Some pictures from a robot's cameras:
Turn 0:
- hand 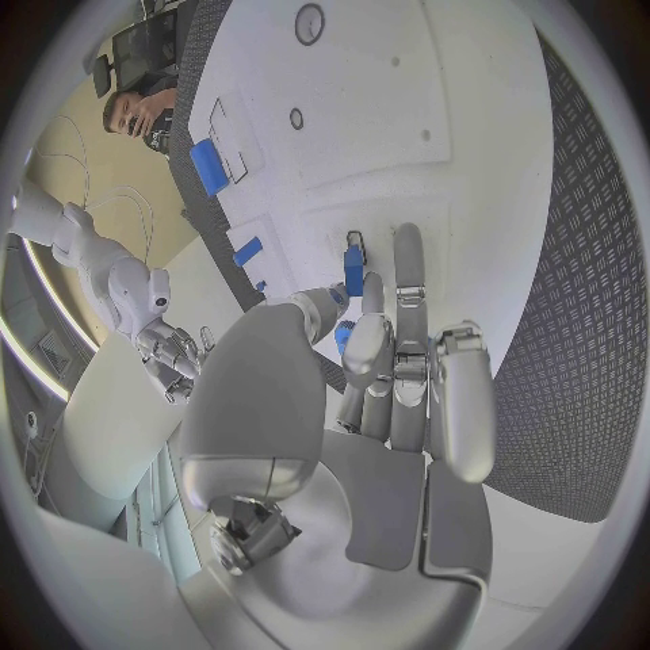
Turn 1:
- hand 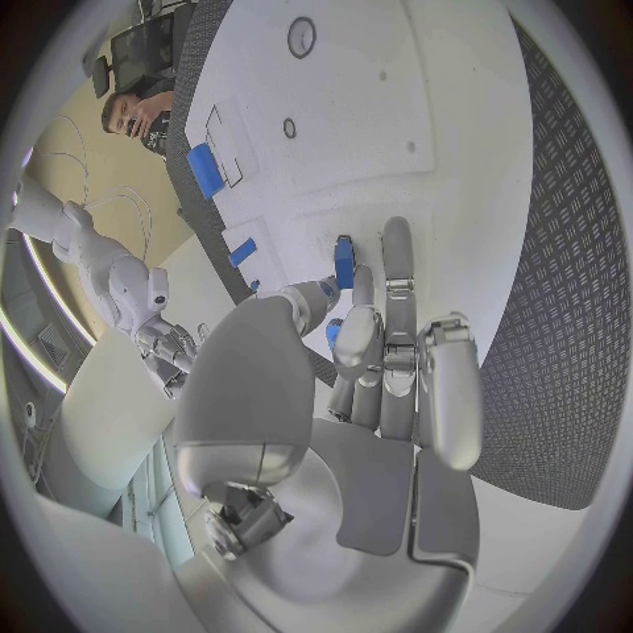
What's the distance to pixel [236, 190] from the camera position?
~19.5 cm
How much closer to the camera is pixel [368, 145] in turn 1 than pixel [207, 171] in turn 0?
9.5 cm
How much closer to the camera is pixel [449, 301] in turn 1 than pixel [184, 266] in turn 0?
106.0 cm
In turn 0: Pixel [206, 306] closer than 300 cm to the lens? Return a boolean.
true
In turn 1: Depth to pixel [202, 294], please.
~132.7 cm
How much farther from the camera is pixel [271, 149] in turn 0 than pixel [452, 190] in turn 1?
5.9 cm
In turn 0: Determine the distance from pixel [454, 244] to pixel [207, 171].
~26.8 cm
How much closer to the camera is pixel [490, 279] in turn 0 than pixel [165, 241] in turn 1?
188.3 cm
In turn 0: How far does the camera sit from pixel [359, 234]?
~11.7 cm
